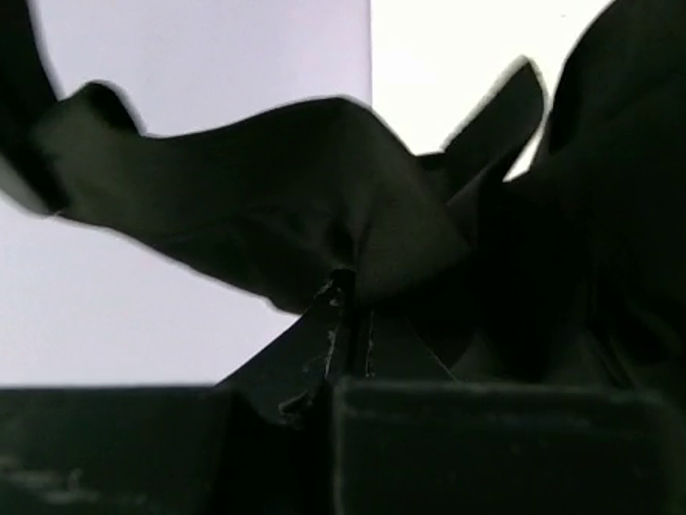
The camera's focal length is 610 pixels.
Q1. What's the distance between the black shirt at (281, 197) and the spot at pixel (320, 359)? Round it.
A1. Around 5 centimeters.

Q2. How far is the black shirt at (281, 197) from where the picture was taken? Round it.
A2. 13 centimeters or so.

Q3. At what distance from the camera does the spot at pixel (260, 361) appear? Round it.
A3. 9 centimeters or so.

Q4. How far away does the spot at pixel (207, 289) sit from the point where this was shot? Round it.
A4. Approximately 57 centimeters.

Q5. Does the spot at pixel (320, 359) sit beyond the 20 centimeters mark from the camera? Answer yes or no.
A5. no

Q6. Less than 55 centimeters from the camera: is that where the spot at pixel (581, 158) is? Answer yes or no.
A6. yes

